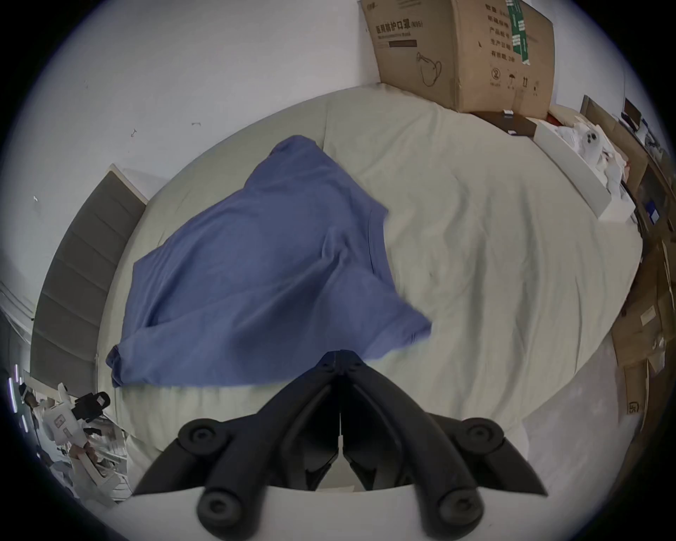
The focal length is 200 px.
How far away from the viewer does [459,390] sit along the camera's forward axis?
141mm

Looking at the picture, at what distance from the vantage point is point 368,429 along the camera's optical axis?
6.2 cm

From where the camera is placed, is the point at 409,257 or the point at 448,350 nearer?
the point at 448,350

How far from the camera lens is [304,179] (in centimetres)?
33.3

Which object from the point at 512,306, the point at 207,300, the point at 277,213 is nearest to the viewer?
the point at 512,306

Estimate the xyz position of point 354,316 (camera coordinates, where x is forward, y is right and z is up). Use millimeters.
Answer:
(194, 16, -45)

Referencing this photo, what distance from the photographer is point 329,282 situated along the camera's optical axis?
0.220m

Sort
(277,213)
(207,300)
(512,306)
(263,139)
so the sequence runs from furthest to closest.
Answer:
(263,139) → (277,213) → (207,300) → (512,306)

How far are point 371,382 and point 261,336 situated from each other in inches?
6.79

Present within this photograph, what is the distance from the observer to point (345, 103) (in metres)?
0.540

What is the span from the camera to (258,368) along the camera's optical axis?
0.192m

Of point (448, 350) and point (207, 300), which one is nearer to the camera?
point (448, 350)

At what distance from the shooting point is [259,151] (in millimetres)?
478

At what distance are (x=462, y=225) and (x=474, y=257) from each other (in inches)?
1.86

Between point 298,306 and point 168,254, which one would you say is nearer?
point 298,306

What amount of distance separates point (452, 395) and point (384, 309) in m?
0.109

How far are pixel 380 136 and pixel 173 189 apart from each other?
0.871 m

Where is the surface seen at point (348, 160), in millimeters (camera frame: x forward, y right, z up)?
(332, 19, 202)

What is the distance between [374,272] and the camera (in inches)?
8.51

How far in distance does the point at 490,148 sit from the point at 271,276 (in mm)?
470

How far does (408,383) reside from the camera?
0.520 feet

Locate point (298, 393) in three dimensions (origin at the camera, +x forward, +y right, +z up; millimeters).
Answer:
(67, -15, -47)

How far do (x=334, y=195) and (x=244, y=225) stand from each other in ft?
0.522
